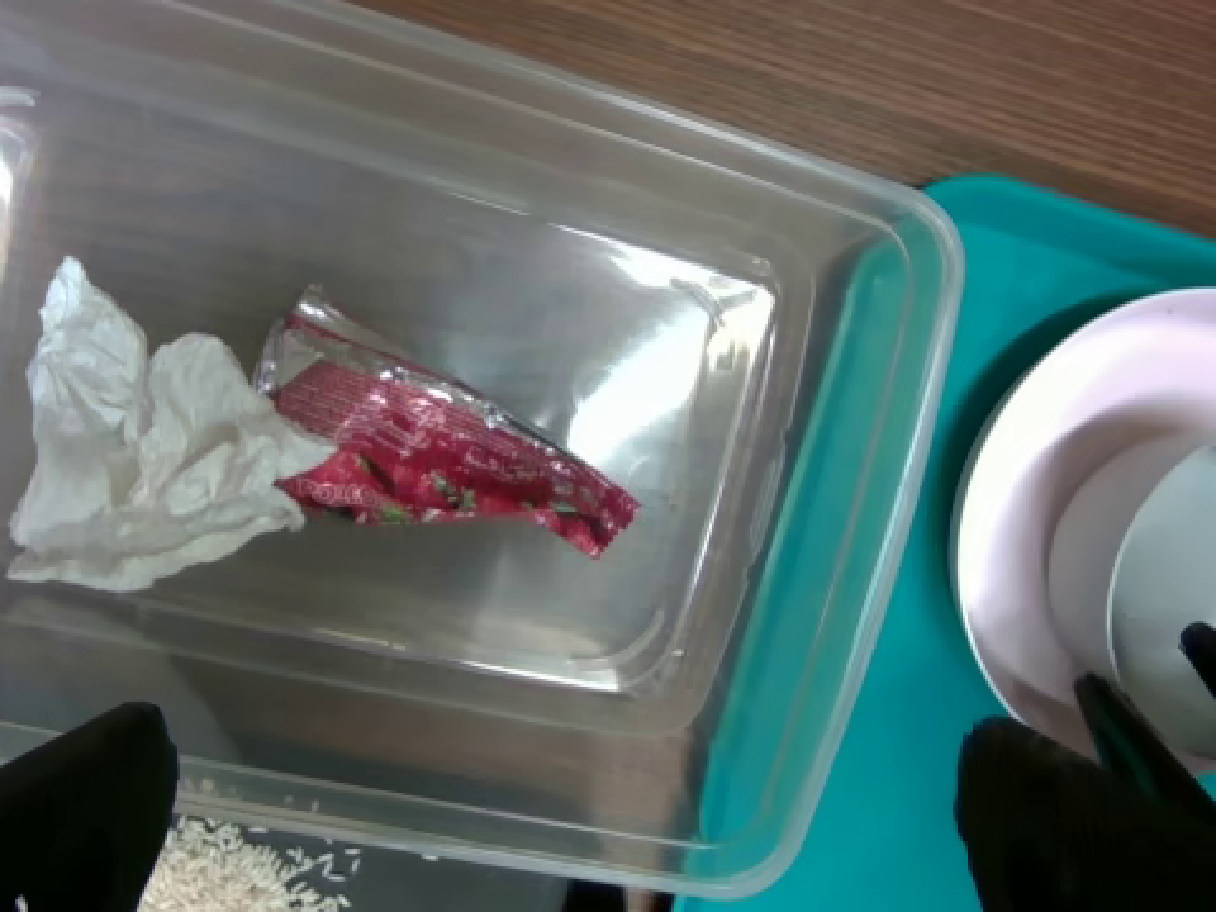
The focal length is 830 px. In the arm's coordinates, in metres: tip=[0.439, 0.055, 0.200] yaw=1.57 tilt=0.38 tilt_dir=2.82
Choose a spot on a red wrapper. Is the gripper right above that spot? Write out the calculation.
Red wrapper: pixel (442, 459)
Where the gripper would land: (499, 514)
Error right in the picture ~ -0.018 m
Error up in the picture ~ 0.018 m
Picture right, in the arm's axes = (cos(yaw), sin(yaw)) = (cos(1.57), sin(1.57)) = (0.001, 1.000)
Picture up, in the arm's axes = (-sin(yaw), cos(yaw)) = (-1.000, 0.001)
Move = error right * picture right + error up * picture up = -0.018 * (0.001, 1.000) + 0.018 * (-1.000, 0.001) = (-0.018, -0.018) m
Goal = tip + move = (0.439, 0.055) + (-0.018, -0.018) = (0.421, 0.037) m
Length of the move = sqrt((-0.018)**2 + (-0.018)**2) = 0.025 m
Lined up (within 0.02 m)? 0.025 >= 0.02, so no
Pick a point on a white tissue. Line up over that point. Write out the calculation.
White tissue: pixel (171, 447)
Where the gripper would land: (499, 514)
Error right in the picture ~ -0.096 m
Error up in the picture ~ 0.023 m
Picture right, in the arm's axes = (cos(yaw), sin(yaw)) = (cos(1.57), sin(1.57)) = (0.001, 1.000)
Picture up, in the arm's axes = (-sin(yaw), cos(yaw)) = (-1.000, 0.001)
Move = error right * picture right + error up * picture up = -0.096 * (0.001, 1.000) + 0.023 * (-1.000, 0.001) = (-0.023, -0.096) m
Goal = tip + move = (0.439, 0.055) + (-0.023, -0.096) = (0.416, -0.041) m
Length of the move = sqrt((-0.023)**2 + (-0.096)**2) = 0.099 m
Lined up before moving (within 0.02 m)? 0.099 >= 0.02, so no
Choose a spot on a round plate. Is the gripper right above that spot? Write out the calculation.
Round plate: pixel (1202, 358)
Where the gripper would land: (499, 514)
Error right in the picture ~ 0.270 m
Error up in the picture ~ 0.054 m
Picture right, in the arm's axes = (cos(yaw), sin(yaw)) = (cos(1.57), sin(1.57)) = (0.001, 1.000)
Picture up, in the arm's axes = (-sin(yaw), cos(yaw)) = (-1.000, 0.001)
Move = error right * picture right + error up * picture up = 0.270 * (0.001, 1.000) + 0.054 * (-1.000, 0.001) = (-0.054, 0.270) m
Goal = tip + move = (0.439, 0.055) + (-0.054, 0.270) = (0.385, 0.325) m
Length of the move = sqrt((-0.054)**2 + 0.270**2) = 0.275 m
Lined up (within 0.02 m)? 0.275 >= 0.02, so no
